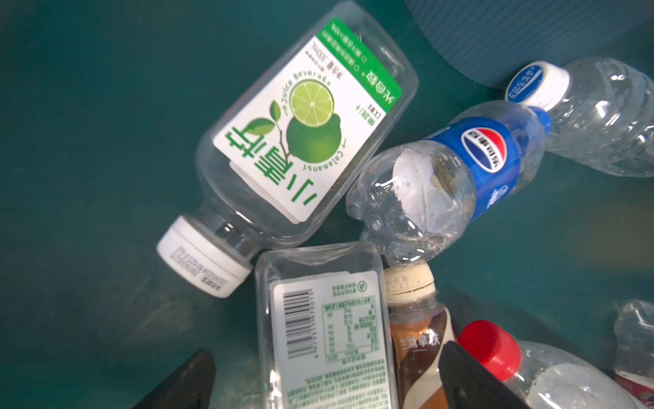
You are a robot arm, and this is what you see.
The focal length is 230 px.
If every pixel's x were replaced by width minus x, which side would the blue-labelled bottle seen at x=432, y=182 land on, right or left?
left

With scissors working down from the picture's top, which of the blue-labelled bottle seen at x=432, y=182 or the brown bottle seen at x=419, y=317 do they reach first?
the blue-labelled bottle

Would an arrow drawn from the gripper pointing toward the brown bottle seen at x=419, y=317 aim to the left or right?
right

